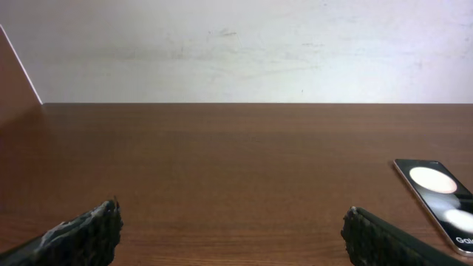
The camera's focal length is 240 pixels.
Input: Which direction, left or right, aligns the end effector with the phone?
Output: Right.
